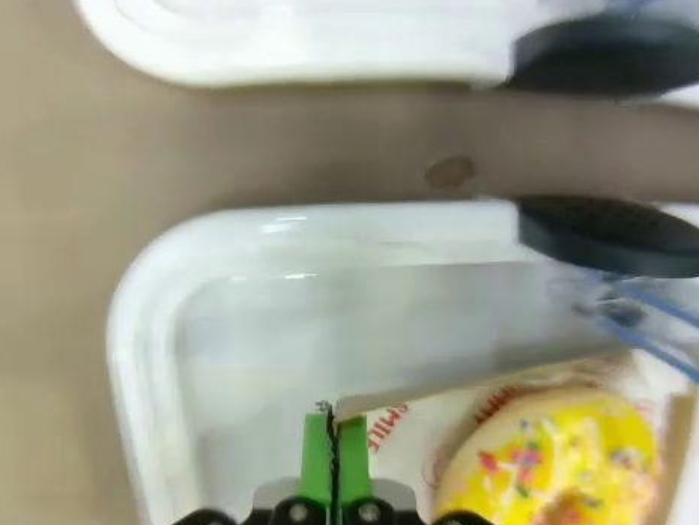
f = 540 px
- distance camera to the cardboard tray at <429, 396> (inches): 6.5
- the yellow donut at <564, 483> depth from viewpoint (inches): 6.5
- depth of the point at <59, 257> (inches): 6.9
